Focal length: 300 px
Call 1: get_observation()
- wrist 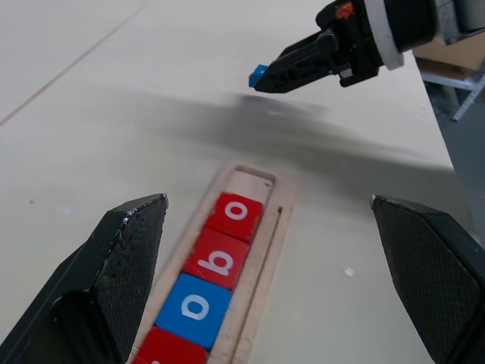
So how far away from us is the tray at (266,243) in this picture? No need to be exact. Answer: 182 mm
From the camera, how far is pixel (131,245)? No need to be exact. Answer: 72 mm
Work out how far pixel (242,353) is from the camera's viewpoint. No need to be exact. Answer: 140 mm
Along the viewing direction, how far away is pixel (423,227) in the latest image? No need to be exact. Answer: 73 mm
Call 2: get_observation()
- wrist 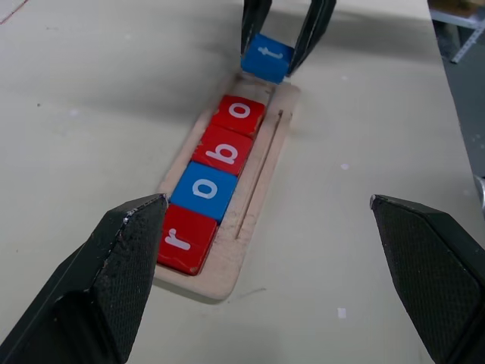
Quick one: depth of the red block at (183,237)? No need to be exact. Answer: 150 mm
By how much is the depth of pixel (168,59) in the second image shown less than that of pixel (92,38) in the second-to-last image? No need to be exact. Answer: 84 mm
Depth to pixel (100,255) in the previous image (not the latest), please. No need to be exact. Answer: 62 mm
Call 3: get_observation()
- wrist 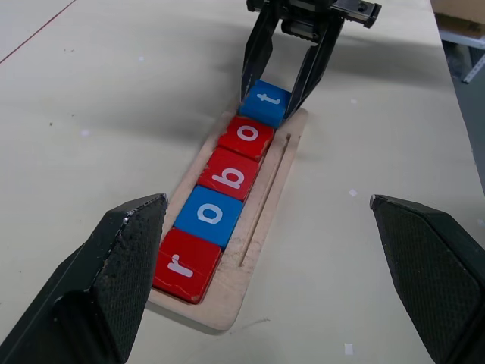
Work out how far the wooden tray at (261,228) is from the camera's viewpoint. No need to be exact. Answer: 166 mm
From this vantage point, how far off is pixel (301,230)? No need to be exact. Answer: 171 mm
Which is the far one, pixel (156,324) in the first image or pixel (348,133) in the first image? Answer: pixel (348,133) in the first image
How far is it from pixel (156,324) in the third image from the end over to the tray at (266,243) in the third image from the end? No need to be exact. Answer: 75 mm
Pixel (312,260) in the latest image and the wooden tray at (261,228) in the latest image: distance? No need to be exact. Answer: 33 mm
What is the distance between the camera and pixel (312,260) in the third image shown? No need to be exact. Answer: 162 mm
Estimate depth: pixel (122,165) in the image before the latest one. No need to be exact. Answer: 170 mm
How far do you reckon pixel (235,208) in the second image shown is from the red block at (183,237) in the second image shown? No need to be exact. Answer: 33 mm
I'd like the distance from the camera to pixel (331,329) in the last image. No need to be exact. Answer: 142 mm
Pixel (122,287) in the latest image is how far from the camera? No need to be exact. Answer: 68 mm
